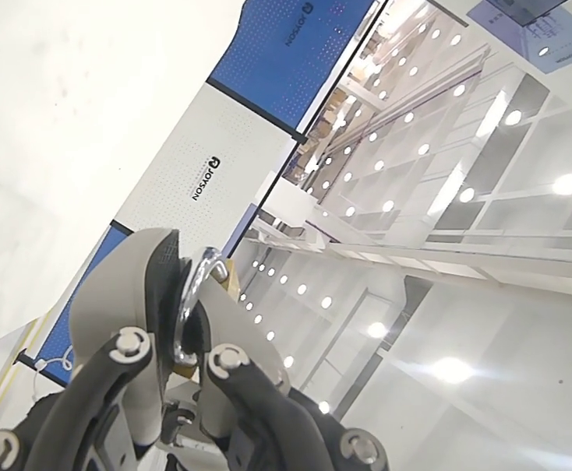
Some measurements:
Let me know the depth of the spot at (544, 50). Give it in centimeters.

Roughly 312.7 centimeters from the viewpoint.

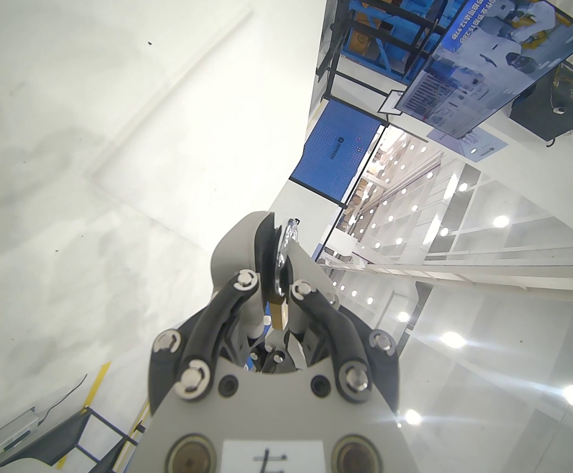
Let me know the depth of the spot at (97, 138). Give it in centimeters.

Roughly 12.5 centimeters from the viewpoint.

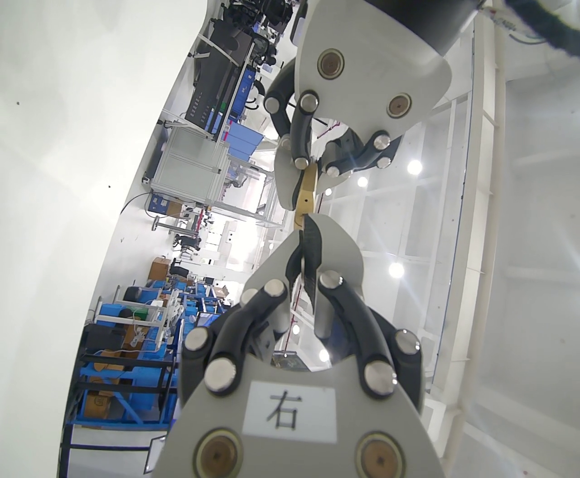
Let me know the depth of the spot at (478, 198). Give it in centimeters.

Roughly 296.1 centimeters from the viewpoint.

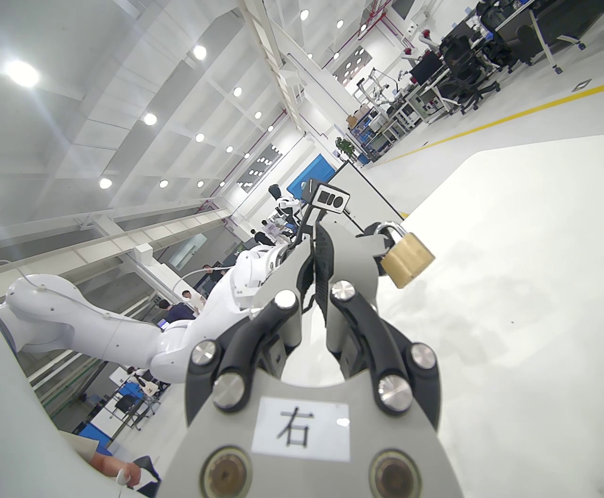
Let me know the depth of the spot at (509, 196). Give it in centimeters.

Roughly 34.1 centimeters from the viewpoint.

